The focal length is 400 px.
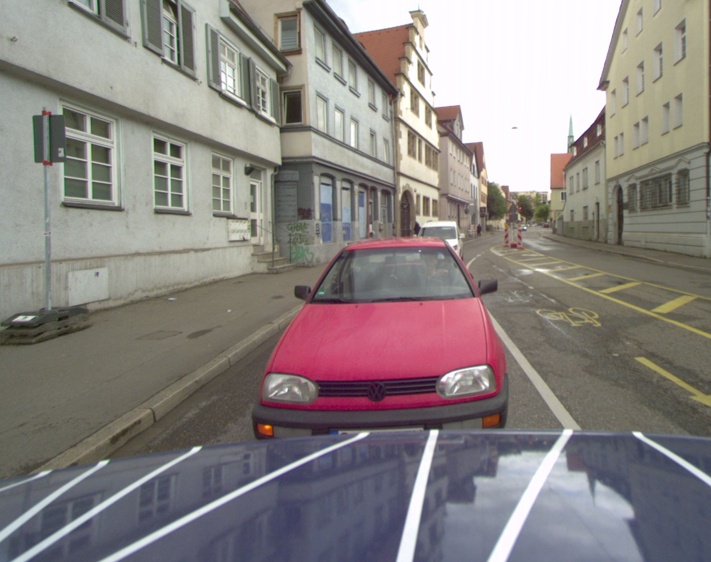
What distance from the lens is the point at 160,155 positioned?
9.24 m

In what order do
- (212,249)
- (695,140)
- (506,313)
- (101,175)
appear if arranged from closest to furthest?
(506,313), (101,175), (212,249), (695,140)

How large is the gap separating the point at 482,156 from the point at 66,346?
2291 inches

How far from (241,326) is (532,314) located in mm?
4948

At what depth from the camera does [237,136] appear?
11338 millimetres

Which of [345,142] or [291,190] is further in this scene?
[345,142]

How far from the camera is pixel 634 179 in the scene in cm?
1924

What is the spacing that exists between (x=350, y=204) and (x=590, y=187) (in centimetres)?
2155

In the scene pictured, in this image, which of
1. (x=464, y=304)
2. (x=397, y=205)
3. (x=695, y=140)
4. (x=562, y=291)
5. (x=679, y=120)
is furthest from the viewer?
(x=397, y=205)

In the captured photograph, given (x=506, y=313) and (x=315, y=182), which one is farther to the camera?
(x=315, y=182)

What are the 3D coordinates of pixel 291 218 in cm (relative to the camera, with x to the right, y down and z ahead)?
(-217, -232, 1498)

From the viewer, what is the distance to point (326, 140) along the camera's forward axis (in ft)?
50.5

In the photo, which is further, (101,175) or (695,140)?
(695,140)

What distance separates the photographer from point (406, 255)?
13.4 ft

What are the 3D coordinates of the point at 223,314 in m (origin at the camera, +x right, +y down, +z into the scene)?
(-2.28, 0.56, 7.98)

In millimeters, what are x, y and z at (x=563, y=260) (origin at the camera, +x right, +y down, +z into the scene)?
(9321, -845, 16226)

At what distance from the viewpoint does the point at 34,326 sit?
240 inches

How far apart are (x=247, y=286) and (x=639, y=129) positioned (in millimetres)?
21464

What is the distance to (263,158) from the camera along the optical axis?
1286 cm

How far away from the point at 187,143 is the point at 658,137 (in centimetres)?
1969

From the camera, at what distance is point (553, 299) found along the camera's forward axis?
26.2 ft

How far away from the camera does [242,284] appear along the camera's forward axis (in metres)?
11.7

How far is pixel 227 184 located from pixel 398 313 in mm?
9653
